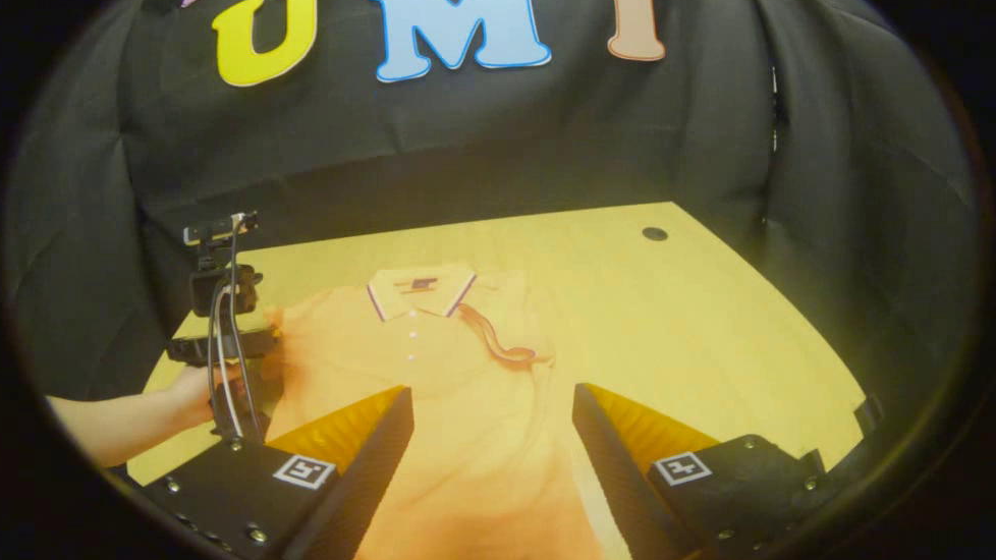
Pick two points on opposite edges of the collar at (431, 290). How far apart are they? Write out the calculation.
Real size ≈ 15.7 cm
Endpoints: (370, 297), (470, 287)
Apparent size = √((470 - 370)² + (297 - 287)²) = 100 px
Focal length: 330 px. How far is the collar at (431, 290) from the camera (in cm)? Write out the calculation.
Depth = focal length · real size / apparent size = 330 · 15.7 / 100 = 51.8 cm
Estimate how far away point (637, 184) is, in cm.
68.7
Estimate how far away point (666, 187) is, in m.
0.692
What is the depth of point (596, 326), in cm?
41.4
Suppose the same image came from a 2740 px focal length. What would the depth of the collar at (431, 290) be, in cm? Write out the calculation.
Depth = focal length · real size / apparent size = 2740 · 15.7 / 100 = 430.2 cm
